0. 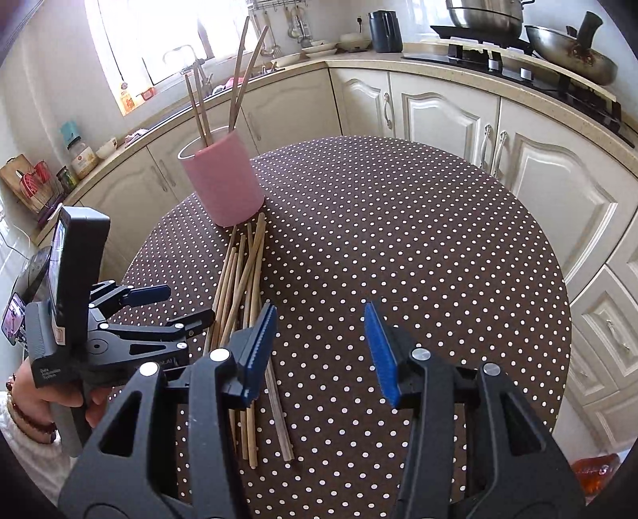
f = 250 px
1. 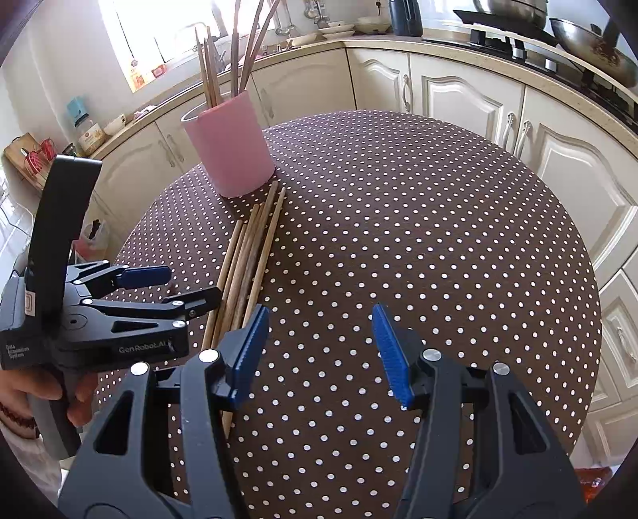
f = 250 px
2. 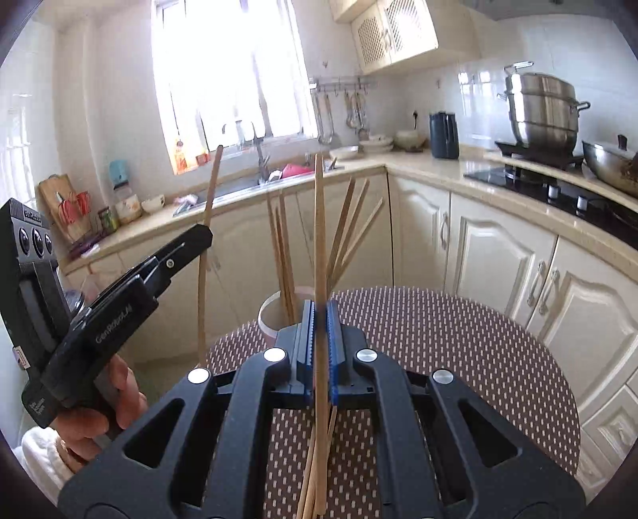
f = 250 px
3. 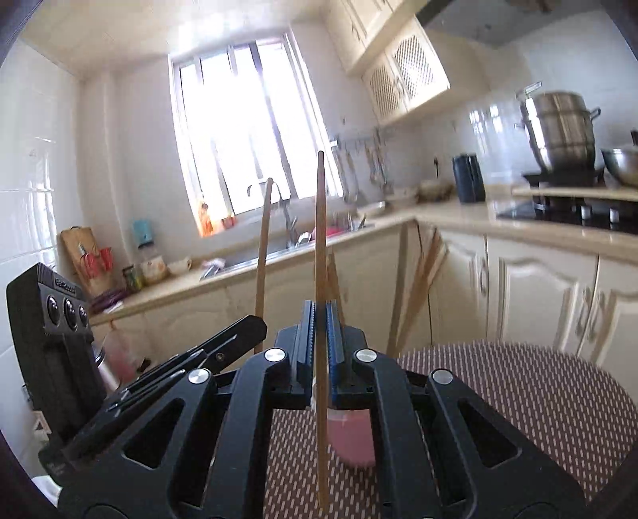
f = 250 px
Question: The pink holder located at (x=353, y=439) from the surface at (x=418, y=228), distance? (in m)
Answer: about 0.992m

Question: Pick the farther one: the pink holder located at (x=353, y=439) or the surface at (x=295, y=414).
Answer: the surface at (x=295, y=414)

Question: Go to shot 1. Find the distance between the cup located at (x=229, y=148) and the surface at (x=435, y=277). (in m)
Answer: about 0.227m

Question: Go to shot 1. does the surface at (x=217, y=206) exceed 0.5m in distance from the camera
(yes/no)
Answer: no

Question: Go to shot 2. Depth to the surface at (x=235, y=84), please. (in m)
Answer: about 1.256m

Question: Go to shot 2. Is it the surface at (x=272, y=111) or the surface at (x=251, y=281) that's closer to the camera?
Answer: the surface at (x=251, y=281)

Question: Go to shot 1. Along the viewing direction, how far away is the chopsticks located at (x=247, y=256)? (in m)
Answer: about 0.213m

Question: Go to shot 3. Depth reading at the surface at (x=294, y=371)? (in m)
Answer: about 0.078m

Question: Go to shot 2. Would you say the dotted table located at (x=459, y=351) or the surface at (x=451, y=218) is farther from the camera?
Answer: the surface at (x=451, y=218)

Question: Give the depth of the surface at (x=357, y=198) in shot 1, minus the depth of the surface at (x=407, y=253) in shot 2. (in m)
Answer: -0.896m

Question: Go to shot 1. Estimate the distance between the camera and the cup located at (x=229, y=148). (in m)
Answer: about 0.231m

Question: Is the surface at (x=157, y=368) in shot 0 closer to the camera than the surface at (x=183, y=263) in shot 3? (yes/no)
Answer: yes

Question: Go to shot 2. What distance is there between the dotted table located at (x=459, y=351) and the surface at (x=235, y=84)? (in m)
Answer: about 1.701m

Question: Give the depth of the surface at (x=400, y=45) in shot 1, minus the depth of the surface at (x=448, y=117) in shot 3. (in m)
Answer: -0.676m

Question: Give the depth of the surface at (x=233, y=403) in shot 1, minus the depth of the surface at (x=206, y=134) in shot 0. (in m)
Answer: -0.218m

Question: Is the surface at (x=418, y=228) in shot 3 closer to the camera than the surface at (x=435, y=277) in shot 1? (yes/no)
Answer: no

